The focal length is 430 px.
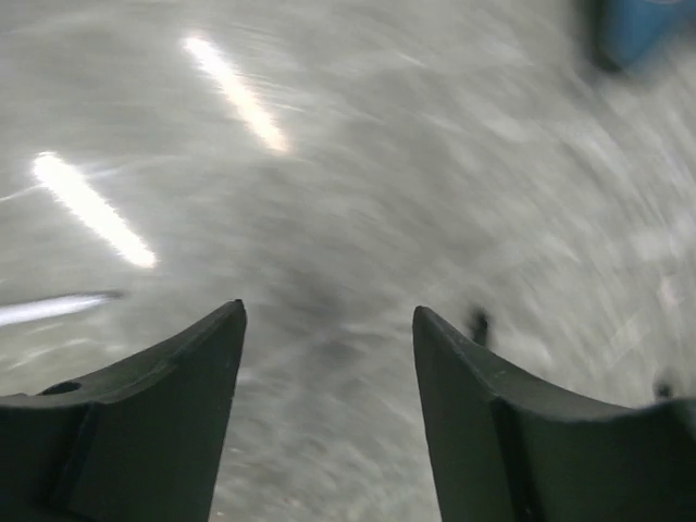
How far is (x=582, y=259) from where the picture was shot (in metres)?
0.296

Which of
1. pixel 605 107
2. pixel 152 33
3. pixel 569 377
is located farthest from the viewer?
pixel 569 377

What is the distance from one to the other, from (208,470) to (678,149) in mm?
358

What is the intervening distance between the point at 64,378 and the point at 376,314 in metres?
0.176

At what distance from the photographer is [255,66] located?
0.719 feet

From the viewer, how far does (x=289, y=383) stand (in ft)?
0.846

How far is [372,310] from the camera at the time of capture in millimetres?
262

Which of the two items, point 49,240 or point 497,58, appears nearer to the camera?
point 49,240

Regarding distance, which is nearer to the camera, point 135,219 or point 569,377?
point 135,219

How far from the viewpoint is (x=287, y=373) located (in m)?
0.256

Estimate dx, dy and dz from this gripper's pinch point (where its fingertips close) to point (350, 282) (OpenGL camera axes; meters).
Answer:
(0.008, 0.007, -0.106)

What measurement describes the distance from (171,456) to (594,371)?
326 millimetres

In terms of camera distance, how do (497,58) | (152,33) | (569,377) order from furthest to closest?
(569,377) → (497,58) → (152,33)

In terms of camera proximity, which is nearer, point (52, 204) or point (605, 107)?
point (52, 204)

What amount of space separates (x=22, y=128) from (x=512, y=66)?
0.871ft

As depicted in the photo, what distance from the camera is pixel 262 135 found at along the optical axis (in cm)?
22.7

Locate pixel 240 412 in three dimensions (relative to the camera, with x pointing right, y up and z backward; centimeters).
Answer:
(-6.3, -8.9, -25.3)

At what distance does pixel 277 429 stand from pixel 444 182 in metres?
0.183

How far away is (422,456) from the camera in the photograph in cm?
29.4

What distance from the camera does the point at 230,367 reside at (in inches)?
5.10

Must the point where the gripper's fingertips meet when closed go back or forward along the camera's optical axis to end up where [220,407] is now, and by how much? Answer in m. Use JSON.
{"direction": "back", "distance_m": 0.029}

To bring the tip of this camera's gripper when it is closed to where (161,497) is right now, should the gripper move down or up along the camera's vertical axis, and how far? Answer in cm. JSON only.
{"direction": "down", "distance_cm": 2.9}

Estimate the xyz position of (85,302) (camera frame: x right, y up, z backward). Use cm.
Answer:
(-13.5, -2.0, -21.8)

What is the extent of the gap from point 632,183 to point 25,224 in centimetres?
37.0

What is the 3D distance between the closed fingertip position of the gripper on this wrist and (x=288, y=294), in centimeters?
10.2

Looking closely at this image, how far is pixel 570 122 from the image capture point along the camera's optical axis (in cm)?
27.3

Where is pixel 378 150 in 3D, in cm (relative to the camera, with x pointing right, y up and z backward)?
(1.9, 6.5, -24.4)
